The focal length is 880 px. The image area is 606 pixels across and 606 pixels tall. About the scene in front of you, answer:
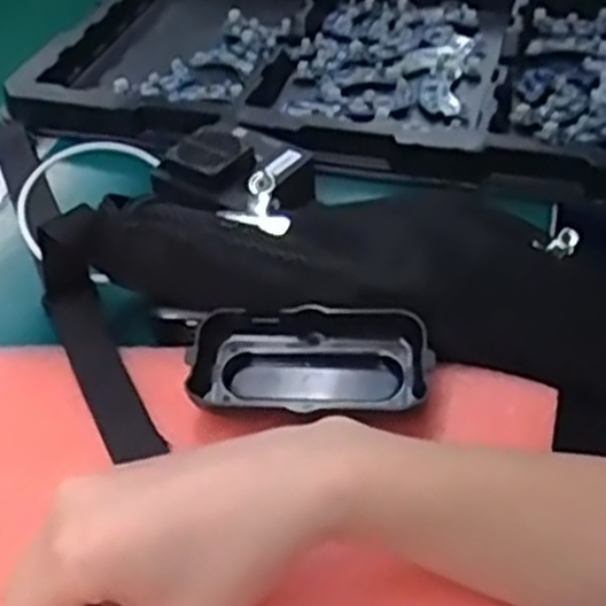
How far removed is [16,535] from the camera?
372mm

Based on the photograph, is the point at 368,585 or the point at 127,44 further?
the point at 127,44

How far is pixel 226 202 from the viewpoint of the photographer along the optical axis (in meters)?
0.51

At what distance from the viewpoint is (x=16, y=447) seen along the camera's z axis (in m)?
0.41

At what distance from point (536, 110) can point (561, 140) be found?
48 mm

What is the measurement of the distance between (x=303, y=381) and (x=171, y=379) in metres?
0.07

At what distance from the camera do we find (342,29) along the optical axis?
730 millimetres

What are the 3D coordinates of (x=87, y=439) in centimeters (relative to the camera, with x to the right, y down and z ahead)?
(-10.2, 6.4, 41.2)

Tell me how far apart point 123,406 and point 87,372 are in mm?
33

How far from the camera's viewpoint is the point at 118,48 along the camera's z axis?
743mm

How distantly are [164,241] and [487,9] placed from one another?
0.45 meters

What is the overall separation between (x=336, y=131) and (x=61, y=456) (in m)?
0.28

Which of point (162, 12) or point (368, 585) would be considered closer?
point (368, 585)

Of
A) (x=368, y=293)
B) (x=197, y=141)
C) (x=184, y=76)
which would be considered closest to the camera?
(x=368, y=293)

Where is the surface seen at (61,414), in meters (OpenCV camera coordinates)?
(-0.118, 0.055, 0.425)

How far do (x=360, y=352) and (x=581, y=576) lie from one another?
5.82 inches

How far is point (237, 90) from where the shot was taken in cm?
64.0

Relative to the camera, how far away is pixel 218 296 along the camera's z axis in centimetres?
43.3

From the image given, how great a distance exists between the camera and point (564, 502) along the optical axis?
0.33m

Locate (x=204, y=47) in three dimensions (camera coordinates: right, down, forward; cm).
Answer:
(-8.2, -21.2, 72.8)

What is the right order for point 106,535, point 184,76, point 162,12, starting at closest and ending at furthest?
point 106,535 → point 184,76 → point 162,12

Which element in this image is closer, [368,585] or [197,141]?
[368,585]

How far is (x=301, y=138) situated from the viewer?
57.6cm
